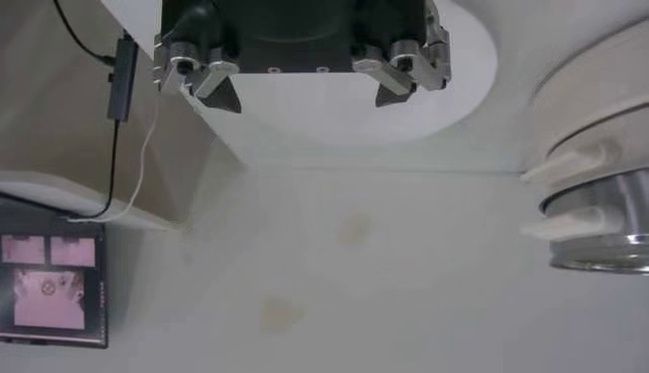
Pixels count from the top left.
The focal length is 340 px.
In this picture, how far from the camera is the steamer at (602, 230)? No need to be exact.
Around 0.30m
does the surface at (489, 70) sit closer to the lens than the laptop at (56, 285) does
Yes
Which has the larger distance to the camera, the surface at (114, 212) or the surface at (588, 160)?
The surface at (114, 212)
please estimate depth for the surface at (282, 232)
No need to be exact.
Around 0.74m
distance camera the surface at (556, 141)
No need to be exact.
Around 0.39m
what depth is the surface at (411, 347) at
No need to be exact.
Around 0.65m
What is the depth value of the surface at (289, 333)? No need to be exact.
Around 0.68m
